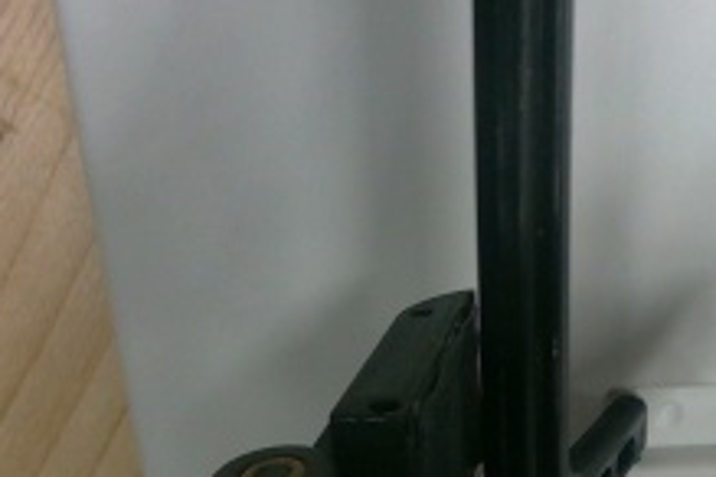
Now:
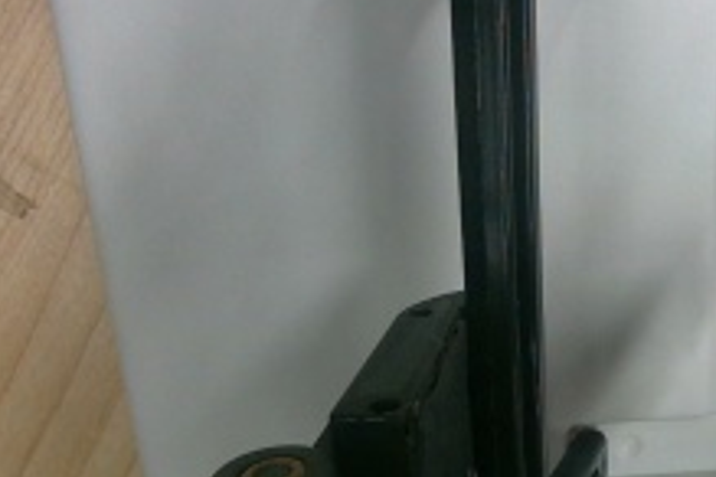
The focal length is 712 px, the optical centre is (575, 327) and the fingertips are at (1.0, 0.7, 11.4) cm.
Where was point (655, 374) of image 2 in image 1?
[701, 337]
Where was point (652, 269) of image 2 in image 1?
[701, 233]
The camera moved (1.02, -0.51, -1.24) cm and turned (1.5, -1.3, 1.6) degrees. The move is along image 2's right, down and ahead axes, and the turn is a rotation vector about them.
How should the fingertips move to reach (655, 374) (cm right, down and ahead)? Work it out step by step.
Same point in image 1: (701, 337)
Lens distortion: small
Corrected for the turn = (701, 337) rotated by (-1.5, 1.3, -1.6) degrees = (718, 352)
Disparity in x = 718 - 655 = 63 px
Pixels from centre = 718 - 575 = 143 px
Depth = (focal length × move right - pixels from centre × move ahead) / disparity = (712 × 1.02 - 143 × (-1.24)) / 63 = (726.24 - (-177.32)) / 63 = 903.56 / 63 = 14.3 cm
Right of the camera = (x - centre x) × depth / focal length = (655 - 575) × 14.3 / 712 = 1.6 cm
Down from the camera = (y - centre y) × depth / focal length = (374 - 327) × 14.3 / 712 = 0.9 cm
From the fingertips = (right, down, depth) - fingertips = (1.6, 0.9, 14.3) - (1.0, 0.7, 11.4) = (0.6, 0.2, 2.9) cm
Is that point where the fingertips would close? no
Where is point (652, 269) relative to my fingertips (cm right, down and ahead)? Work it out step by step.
Same point in image 1: (701, 233)
Lens distortion: small
Corrected for the turn = (701, 233) rotated by (-1.5, 1.3, -1.6) degrees = (715, 248)
Disparity in x = 715 - 652 = 63 px
Pixels from centre = 715 - 575 = 140 px
Depth = (focal length × move right - pixels from centre × move ahead) / disparity = (712 × 1.02 - 140 × (-1.24)) / 63 = (726.24 - (-173.6)) / 63 = 899.84 / 63 = 14.3 cm
Right of the camera = (x - centre x) × depth / focal length = (652 - 575) × 14.3 / 712 = 1.5 cm
Down from the camera = (y - centre y) × depth / focal length = (269 - 327) × 14.3 / 712 = -1.2 cm
From the fingertips = (right, down, depth) - fingertips = (1.5, -1.2, 14.3) - (1.0, 0.7, 11.4) = (0.5, -1.9, 2.9) cm
Is that point where the fingertips would close? no
